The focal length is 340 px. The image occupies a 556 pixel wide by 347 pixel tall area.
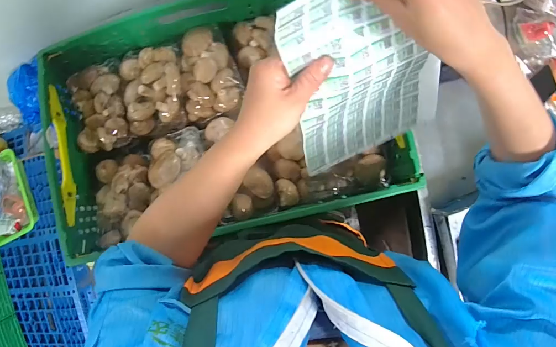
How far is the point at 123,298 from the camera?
278 millimetres

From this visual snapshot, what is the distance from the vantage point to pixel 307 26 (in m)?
0.251

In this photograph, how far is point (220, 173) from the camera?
0.304 m

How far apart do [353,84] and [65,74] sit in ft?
1.809

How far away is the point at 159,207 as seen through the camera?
0.319 meters

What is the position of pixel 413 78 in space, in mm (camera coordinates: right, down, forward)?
(164, -114, 375)

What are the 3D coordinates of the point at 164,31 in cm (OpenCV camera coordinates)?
(-21.7, -28.2, 60.2)

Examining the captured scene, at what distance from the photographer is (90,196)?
60.8 cm

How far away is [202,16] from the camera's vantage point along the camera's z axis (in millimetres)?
592

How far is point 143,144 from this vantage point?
0.668 meters

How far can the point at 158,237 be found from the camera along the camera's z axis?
318 mm

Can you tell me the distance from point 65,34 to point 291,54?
84.0 cm

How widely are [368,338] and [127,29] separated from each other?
2.042 feet

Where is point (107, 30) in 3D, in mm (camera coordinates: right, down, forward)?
(-307, -270, 531)

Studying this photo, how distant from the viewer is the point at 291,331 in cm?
21.2
